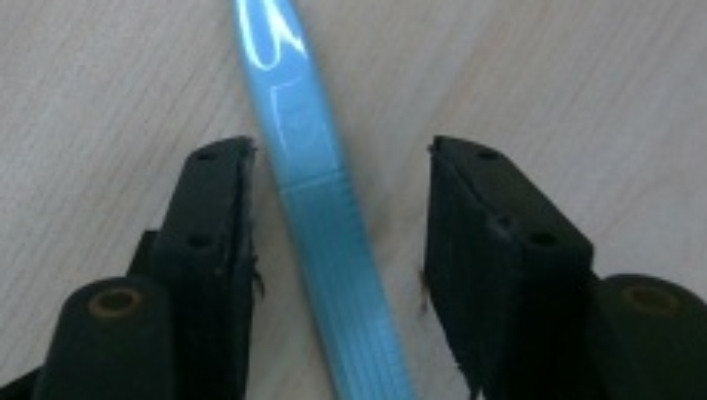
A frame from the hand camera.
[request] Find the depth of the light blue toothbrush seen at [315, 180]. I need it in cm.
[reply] 11.7cm
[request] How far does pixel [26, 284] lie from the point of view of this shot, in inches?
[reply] 4.5in
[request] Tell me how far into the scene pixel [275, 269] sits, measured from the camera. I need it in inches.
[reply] 4.8in
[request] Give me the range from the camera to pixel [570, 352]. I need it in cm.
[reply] 7.8cm
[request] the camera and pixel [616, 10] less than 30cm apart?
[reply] yep
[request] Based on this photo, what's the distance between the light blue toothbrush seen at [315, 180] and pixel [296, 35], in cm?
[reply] 2.6cm
